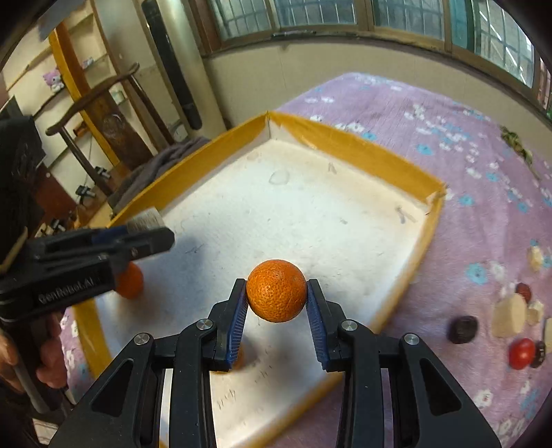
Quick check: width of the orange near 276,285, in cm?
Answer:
Close to 3.1 cm.
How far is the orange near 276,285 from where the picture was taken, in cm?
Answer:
The depth is 10.2 cm.
